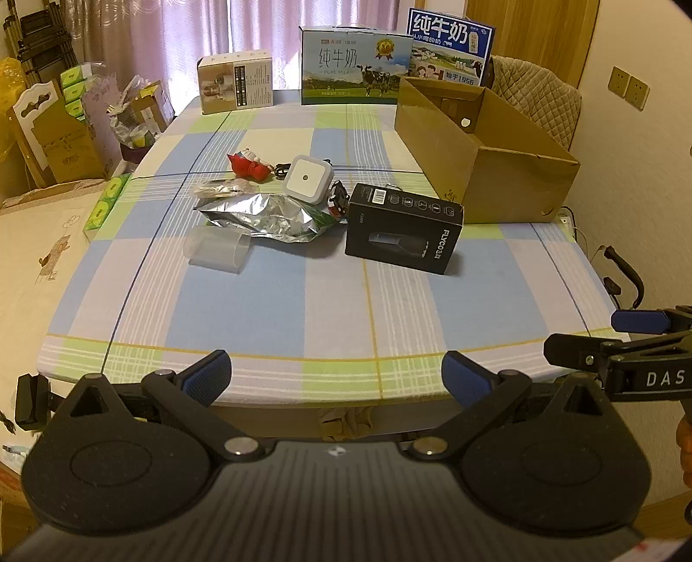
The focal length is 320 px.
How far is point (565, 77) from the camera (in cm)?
73.6
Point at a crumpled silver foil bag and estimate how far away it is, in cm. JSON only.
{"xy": [268, 215], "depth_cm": 38.4}
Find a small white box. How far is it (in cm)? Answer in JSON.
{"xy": [235, 82], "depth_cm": 63.5}
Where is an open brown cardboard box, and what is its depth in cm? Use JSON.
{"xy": [488, 172], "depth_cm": 38.2}
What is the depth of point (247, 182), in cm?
47.0
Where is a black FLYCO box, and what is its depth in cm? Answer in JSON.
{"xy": [404, 227], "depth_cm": 34.3}
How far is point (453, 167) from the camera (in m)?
0.426
